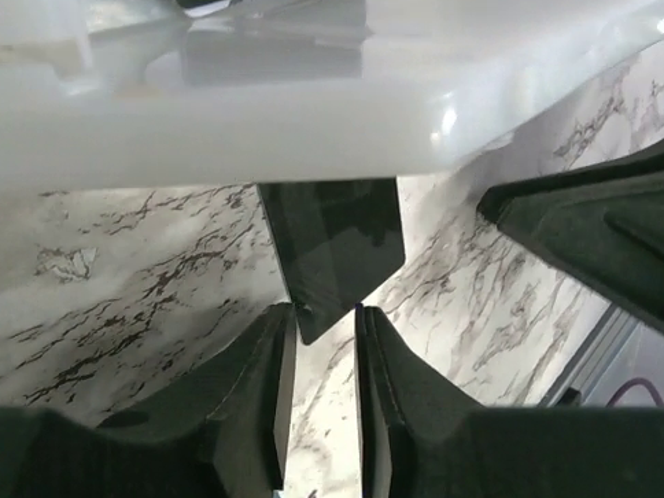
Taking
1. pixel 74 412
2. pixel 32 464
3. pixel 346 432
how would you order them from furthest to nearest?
1. pixel 346 432
2. pixel 74 412
3. pixel 32 464

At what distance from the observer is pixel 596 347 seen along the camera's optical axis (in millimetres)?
484

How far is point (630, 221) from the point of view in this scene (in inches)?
7.05

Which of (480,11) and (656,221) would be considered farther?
(656,221)

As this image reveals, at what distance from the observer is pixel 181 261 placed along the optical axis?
132 millimetres

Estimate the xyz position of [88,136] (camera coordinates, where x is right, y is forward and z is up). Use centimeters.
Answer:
(-2.6, 5.9, 1.2)

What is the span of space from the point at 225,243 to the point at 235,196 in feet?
0.041

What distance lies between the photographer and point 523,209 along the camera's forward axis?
0.183 metres

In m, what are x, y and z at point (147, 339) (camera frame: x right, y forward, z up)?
(-0.045, 0.132, -0.022)

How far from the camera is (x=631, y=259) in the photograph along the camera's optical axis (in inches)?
7.17

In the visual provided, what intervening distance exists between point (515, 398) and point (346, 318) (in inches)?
8.67

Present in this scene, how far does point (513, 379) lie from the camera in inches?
13.54

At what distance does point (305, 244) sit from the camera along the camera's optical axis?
0.162 meters

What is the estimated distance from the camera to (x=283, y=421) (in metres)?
0.132

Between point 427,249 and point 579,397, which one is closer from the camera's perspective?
point 427,249

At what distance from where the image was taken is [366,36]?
7.7 cm

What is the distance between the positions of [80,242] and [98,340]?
0.024 metres

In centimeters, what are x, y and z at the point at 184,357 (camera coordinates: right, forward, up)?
(-3.9, 14.2, -2.8)

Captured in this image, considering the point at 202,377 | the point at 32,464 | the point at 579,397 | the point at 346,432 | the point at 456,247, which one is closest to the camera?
the point at 32,464

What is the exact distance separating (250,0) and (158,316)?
77mm

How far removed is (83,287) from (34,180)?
0.060 metres

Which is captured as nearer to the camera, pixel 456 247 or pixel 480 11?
pixel 480 11

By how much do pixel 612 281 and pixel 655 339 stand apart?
522 millimetres
